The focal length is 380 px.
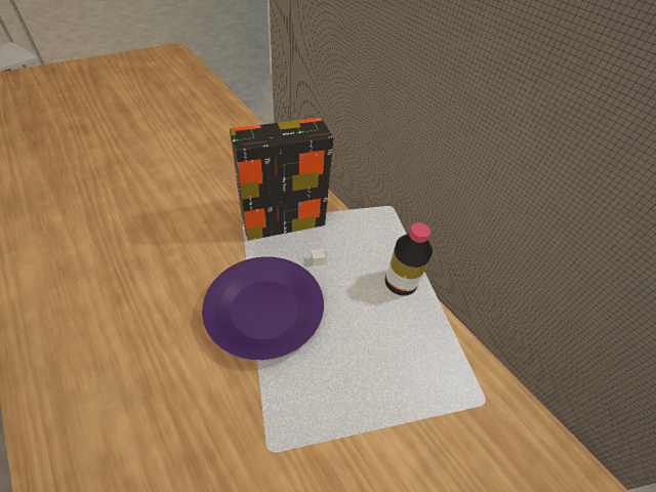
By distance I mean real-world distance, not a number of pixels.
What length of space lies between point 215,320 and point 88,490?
0.25 metres

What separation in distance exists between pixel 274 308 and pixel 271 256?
11.4 centimetres

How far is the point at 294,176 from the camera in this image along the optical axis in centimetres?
64.4

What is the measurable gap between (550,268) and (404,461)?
58.7cm

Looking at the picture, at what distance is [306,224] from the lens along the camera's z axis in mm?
745

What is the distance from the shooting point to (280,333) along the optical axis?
59.6cm

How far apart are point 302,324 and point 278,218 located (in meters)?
0.21

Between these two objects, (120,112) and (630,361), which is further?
(120,112)

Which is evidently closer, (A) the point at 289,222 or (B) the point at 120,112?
(A) the point at 289,222

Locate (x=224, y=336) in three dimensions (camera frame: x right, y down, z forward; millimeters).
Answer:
(-158, 139, 575)

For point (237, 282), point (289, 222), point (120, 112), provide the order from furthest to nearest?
point (120, 112) > point (289, 222) > point (237, 282)

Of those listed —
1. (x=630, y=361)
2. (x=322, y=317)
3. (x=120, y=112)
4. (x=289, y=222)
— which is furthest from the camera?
(x=120, y=112)

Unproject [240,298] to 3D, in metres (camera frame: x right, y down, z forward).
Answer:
(-0.148, 0.089, 0.633)

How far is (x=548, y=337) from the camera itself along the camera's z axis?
3.053 feet

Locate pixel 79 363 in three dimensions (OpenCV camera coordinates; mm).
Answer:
(-362, 171, 547)

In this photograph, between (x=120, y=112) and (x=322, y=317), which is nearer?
(x=322, y=317)

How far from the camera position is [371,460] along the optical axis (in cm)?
49.2

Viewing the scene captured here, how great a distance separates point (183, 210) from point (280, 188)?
0.24m

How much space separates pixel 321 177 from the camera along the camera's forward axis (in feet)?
2.19

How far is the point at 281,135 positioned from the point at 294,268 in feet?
0.74

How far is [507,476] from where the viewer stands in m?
0.49

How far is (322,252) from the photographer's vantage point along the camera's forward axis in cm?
69.0

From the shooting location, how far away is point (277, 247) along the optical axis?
0.72 metres
